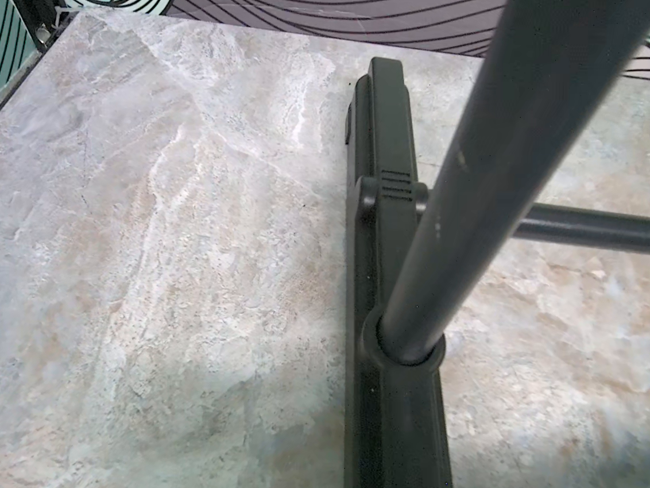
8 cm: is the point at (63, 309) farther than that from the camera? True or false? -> true
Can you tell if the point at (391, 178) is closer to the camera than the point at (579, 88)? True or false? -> false
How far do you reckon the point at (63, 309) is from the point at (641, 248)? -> approximately 31.5 cm
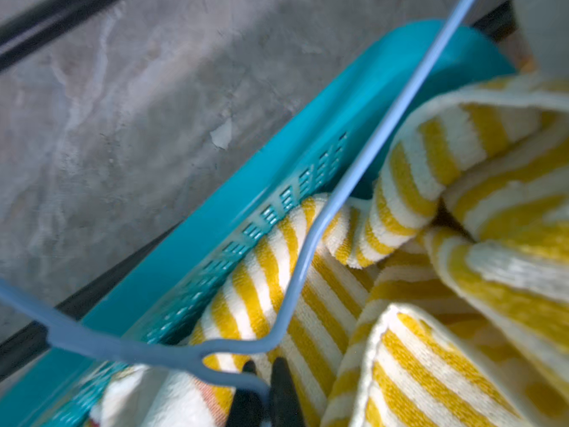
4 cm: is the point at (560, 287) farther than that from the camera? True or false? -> true
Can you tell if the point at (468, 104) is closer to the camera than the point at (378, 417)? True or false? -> true
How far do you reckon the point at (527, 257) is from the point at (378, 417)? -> approximately 8.0 cm
